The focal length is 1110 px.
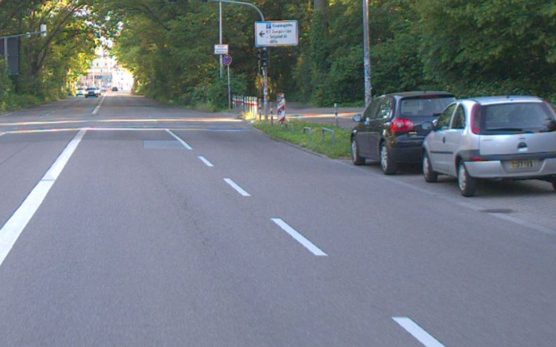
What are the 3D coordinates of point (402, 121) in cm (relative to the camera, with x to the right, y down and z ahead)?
(231, -94, 2126)

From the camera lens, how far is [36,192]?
15.9m

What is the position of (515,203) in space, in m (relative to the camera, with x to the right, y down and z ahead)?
(3.28, 0.37, 16.07)

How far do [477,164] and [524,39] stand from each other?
14427 mm

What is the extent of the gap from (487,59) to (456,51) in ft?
7.06

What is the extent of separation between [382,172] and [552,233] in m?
8.81

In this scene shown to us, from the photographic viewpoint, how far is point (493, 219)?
1415cm

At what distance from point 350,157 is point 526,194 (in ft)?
29.3

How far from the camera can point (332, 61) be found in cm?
7263

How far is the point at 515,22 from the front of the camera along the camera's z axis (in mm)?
25872

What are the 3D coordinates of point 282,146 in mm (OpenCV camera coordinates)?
(124, -711, 30274)

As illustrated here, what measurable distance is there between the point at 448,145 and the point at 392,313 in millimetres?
10211

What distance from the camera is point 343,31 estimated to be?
70394 millimetres

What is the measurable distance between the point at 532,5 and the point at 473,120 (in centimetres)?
938

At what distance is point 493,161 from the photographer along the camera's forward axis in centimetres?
1702

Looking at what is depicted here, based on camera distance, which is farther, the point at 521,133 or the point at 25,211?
the point at 521,133

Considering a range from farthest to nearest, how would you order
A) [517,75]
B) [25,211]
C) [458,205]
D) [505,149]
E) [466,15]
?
[517,75]
[466,15]
[505,149]
[458,205]
[25,211]

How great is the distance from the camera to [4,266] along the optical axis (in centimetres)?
941

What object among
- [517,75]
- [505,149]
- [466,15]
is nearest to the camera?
[505,149]

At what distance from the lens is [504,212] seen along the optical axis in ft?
49.5

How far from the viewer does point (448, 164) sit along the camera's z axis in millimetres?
18595

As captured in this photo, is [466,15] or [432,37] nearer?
[466,15]
